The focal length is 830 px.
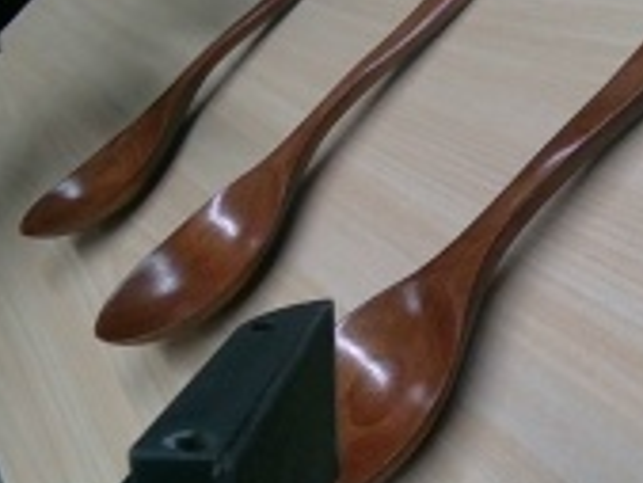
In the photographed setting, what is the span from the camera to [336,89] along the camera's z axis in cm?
25.5

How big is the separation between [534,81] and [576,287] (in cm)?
7.0

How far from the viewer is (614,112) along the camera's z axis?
0.570ft

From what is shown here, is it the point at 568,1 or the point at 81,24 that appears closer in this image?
the point at 568,1

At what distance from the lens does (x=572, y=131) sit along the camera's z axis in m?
0.176

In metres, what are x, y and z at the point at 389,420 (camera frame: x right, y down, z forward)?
(0.014, 0.035, 0.162)

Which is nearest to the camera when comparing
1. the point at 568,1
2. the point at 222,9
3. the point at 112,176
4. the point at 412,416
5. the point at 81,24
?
the point at 412,416

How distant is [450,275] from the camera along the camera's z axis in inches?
6.77

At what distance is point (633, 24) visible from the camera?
0.198m

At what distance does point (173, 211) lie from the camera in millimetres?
297

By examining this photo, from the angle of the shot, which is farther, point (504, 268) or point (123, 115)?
point (123, 115)

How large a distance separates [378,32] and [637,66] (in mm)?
117

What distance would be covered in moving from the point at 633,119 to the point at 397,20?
11.7cm

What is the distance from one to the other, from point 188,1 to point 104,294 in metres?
0.177

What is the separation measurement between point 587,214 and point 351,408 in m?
0.065

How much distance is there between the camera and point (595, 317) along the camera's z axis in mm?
156

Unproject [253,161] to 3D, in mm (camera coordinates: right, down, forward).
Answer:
(-21, -26, 282)

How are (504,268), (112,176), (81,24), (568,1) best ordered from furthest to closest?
(81,24), (112,176), (568,1), (504,268)

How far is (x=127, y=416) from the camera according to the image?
24.2cm

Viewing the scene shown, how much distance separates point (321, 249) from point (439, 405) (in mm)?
81

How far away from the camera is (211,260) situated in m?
0.237

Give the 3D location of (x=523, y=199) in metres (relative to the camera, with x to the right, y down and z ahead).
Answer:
(0.043, -0.009, 0.172)

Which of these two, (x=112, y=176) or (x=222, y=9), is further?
(x=222, y=9)
